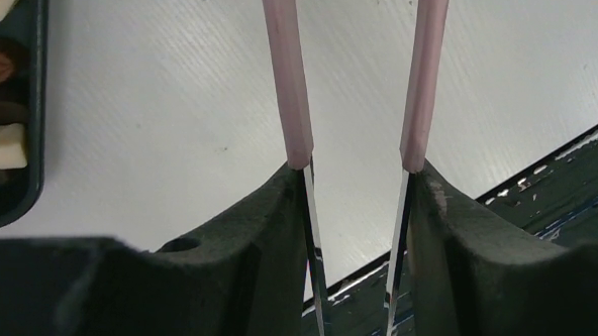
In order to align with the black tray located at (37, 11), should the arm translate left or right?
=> left
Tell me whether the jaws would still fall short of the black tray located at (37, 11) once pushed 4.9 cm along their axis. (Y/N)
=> Y.
